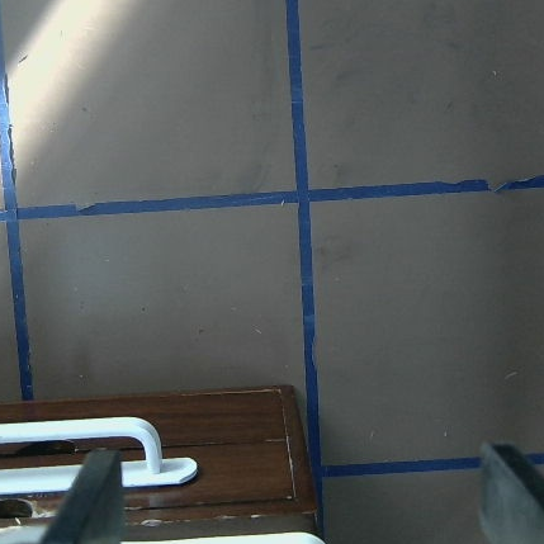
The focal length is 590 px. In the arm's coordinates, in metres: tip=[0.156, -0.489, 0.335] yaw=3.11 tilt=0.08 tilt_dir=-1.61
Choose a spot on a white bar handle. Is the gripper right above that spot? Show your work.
White bar handle: pixel (137, 427)
Spot straight below the gripper: (272, 305)
Offset right in the image ≈ -0.082 m
Offset up in the image ≈ -0.049 m
Image right, in the arm's axes = (cos(yaw), sin(yaw)) = (cos(3.11), sin(3.11)) = (-1.000, 0.032)
Image up, in the arm's axes = (-sin(yaw), cos(yaw)) = (-0.032, -1.000)
Move = offset right × image right + offset up × image up = -0.082 × (-1.000, 0.032) + (-0.049) × (-0.032, -1.000) = (0.084, 0.046) m
New position = tip + move = (0.156, -0.489) + (0.084, 0.046) = (0.240, -0.443) m
Length of the move = √(0.084² + 0.046²) = 0.096 m
Lined up (within 0.02 m)? 0.096 ≥ 0.02, so no
